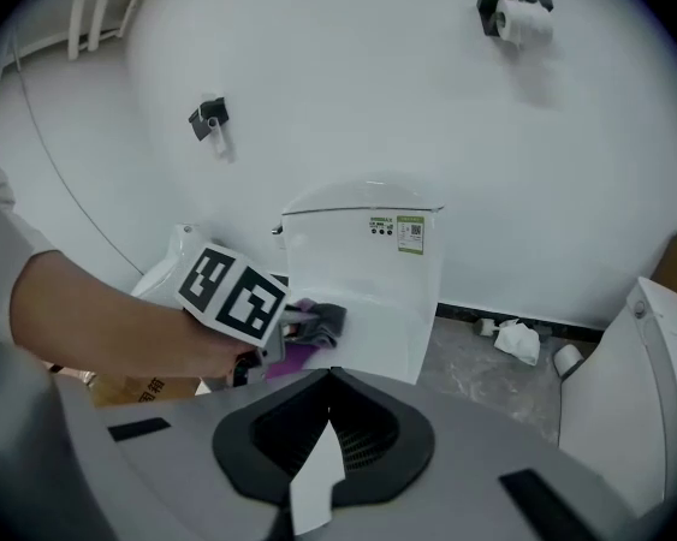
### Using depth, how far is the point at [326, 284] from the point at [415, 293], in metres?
0.217

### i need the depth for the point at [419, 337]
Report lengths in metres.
0.320

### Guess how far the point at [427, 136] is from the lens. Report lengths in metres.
0.417

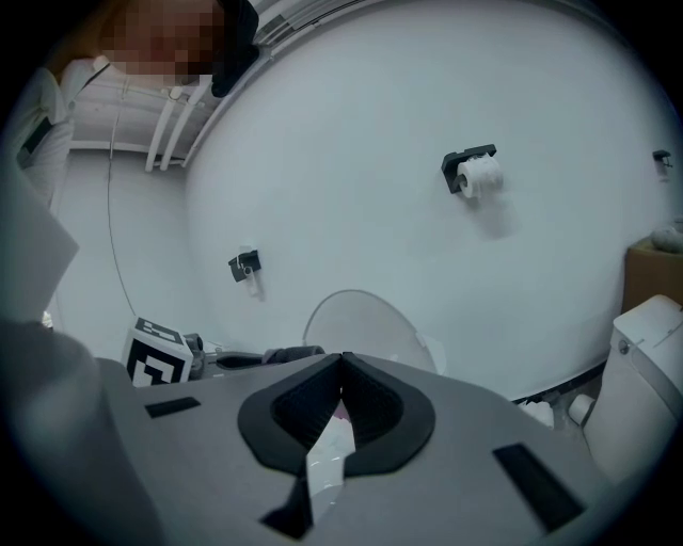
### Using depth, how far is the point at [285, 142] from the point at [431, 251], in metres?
0.842

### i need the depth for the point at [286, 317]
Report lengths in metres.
0.834

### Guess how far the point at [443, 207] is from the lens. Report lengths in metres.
0.454

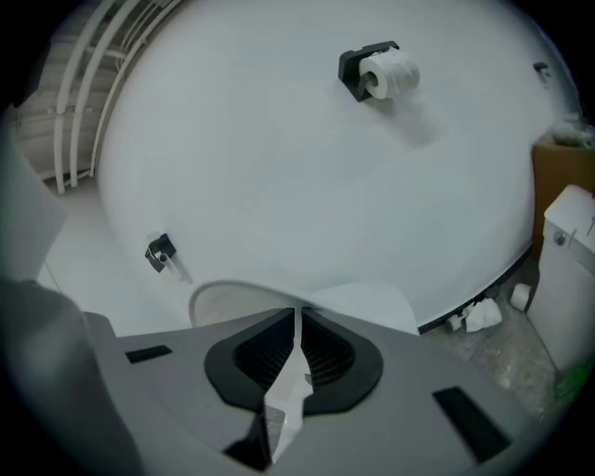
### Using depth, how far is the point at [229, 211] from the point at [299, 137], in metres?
0.320

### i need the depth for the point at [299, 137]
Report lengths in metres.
0.325

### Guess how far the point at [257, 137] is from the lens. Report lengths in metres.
0.340

